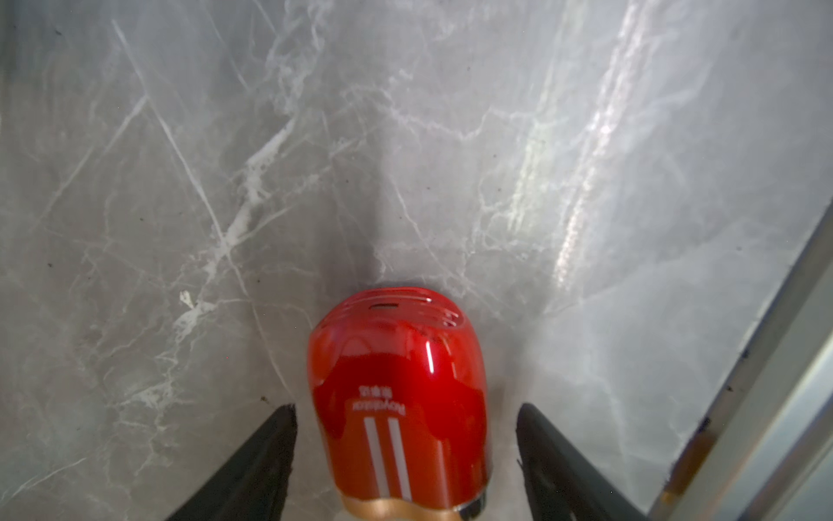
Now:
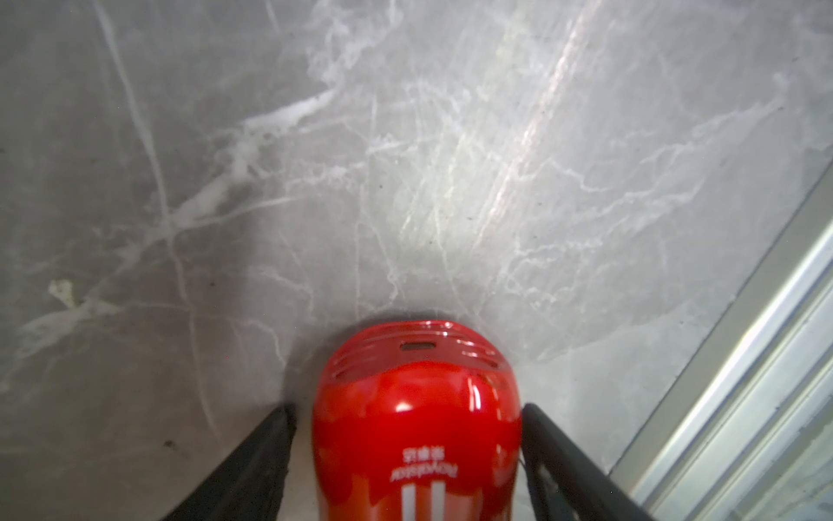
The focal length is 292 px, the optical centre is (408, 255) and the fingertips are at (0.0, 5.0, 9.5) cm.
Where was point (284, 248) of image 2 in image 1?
[295, 246]
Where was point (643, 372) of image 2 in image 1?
[697, 317]
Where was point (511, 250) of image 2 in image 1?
[477, 208]
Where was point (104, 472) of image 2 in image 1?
[234, 417]
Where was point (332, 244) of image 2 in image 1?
[325, 236]
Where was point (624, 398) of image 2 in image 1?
[678, 350]
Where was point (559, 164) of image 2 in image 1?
[502, 111]
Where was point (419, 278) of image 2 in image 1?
[400, 251]
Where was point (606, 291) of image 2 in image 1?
[607, 228]
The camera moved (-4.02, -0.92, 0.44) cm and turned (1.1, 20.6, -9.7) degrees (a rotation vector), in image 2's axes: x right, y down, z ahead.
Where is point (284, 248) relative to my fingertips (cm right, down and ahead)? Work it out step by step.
In image 1: (295, 246)
Lens distortion: small
Corrected for the turn = (295, 246) rotated by (-1.1, -20.6, 9.7) degrees = (152, 216)
Disparity in x = 152 - 284 = -132 px
Pixels from centre = 152 - 408 = -256 px
Depth = (focal length · move right - pixels from centre · move ahead) / disparity = (292 · (-4.02) - (-256) · 0.44) / (-132) = (-1173.84 - (-112.64)) / (-132) = -1061.2 / (-132) = 8.0 cm
Right of the camera = (x - centre x) · depth / focal length = (284 - 408) · 8.0 / 292 = -3.4 cm
Down from the camera = (y - centre y) · depth / focal length = (248 - 255) · 8.0 / 292 = -0.2 cm
Offset = (right, down, depth) - fingertips = (-3.4, -0.2, 8.0) - (0.0, 5.0, 9.5) = (-3.4, -5.2, -1.5) cm
Would the fingertips close on that exact spot? no
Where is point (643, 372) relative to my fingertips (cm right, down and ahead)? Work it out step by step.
In image 1: (697, 317)
Lens distortion: small
Corrected for the turn = (697, 317) rotated by (-1.1, -20.6, 9.7) degrees = (529, 339)
Disparity in x = 529 - 643 = -114 px
Pixels from centre = 529 - 408 = 121 px
Depth = (focal length · move right - pixels from centre · move ahead) / disparity = (292 · (-4.02) - 121 · 0.44) / (-114) = (-1173.84 - 53.24) / (-114) = -1227.08 / (-114) = 10.8 cm
Right of the camera ≈ 8.7 cm
Down from the camera ≈ 4.0 cm
Offset = (right, down, depth) - fingertips = (8.7, 4.0, 10.8) - (0.0, 5.0, 9.5) = (8.7, -1.0, 1.3) cm
Would the fingertips close on that exact spot? no
